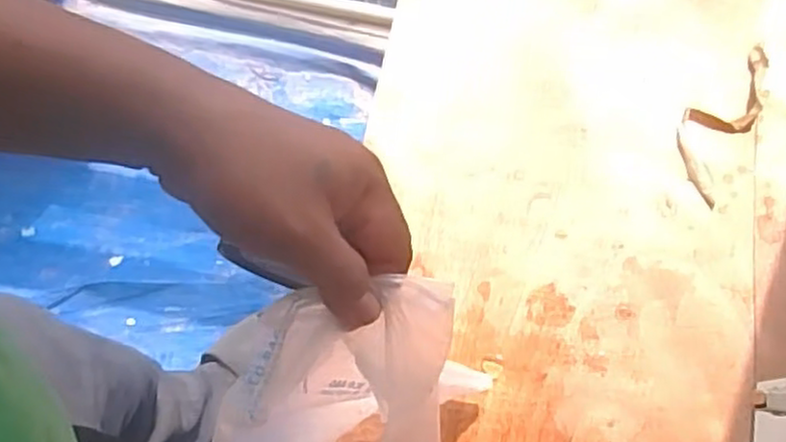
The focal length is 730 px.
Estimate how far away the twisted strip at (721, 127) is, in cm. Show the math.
Opposite edges: (762, 46), (693, 189)
True span ≈ 16.5 cm
Span in the image = sqrt((762 - 693)^2 + (189 - 46)^2) = 159 px
Depth = focal length * true span / span in the image = 730 * 16.5 / 159 = 75.8 cm
